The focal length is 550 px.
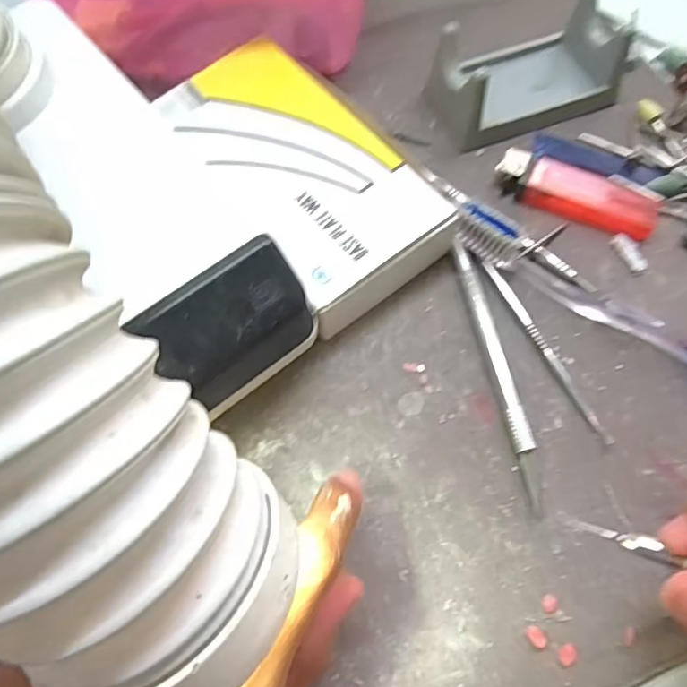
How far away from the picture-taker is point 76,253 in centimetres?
10.4

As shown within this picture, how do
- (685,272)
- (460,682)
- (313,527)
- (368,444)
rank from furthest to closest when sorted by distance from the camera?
(685,272) → (368,444) → (460,682) → (313,527)

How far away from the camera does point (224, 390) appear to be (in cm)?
20.5

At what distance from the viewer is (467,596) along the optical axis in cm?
20.8

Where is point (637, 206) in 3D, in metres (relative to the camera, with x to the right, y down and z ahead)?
(0.145, -0.068, 0.270)

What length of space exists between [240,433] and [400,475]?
0.071 metres

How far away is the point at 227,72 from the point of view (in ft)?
0.920

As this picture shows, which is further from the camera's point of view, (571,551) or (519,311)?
(519,311)

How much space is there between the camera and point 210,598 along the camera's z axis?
107 mm

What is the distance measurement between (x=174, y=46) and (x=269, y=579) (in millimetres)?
314

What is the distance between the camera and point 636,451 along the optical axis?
8.98 inches

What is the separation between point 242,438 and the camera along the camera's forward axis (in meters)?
0.236

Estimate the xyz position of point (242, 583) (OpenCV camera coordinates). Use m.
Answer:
(-0.021, 0.049, 0.111)

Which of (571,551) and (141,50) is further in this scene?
(141,50)

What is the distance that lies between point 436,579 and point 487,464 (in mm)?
50

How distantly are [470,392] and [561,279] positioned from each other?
73 mm

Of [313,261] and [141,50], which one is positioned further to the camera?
[141,50]

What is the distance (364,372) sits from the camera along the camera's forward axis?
24.7 cm

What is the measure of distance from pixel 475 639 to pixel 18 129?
255mm

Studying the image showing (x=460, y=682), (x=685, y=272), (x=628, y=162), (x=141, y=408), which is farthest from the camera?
(x=628, y=162)

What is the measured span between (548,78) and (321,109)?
138mm

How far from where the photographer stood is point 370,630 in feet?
0.673

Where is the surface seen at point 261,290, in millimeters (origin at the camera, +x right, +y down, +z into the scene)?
(-29, -19, 198)
